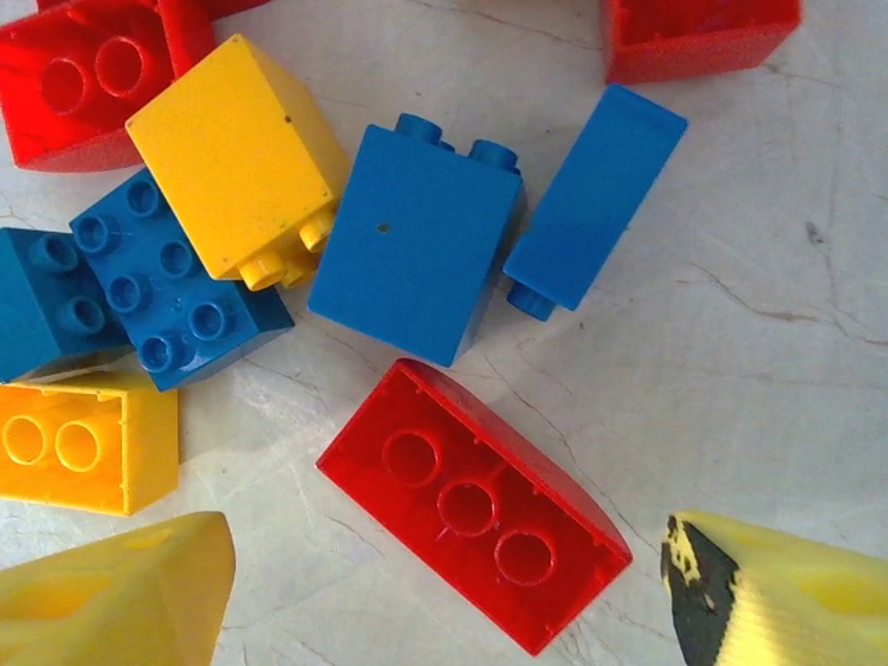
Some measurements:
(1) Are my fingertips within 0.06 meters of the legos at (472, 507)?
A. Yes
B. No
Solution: A. Yes
